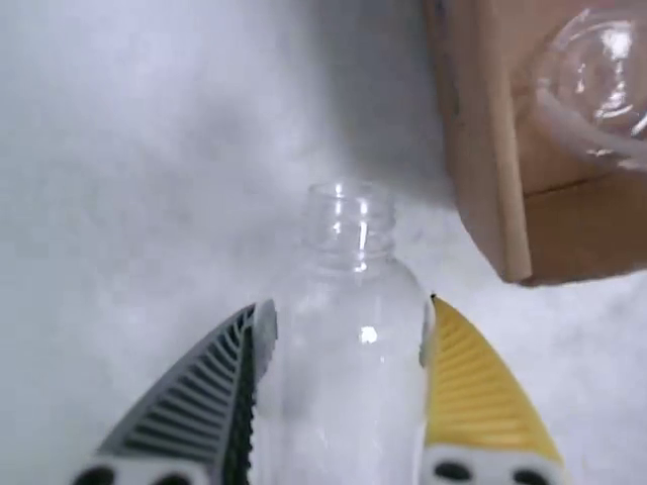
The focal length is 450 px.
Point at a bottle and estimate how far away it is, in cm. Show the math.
Position in the image: (340, 416)
Edges: (278, 330), (421, 342)
Size in the image = √((421 - 278)² + (342 - 330)²) = 144 px
Physical size ≈ 3.3 cm
Distance from the camera = focal length × physical size / size in the image = 450 × 3.3 / 144 = 10.3 cm
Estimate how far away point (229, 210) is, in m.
0.15
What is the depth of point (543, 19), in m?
0.12
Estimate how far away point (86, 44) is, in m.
0.14
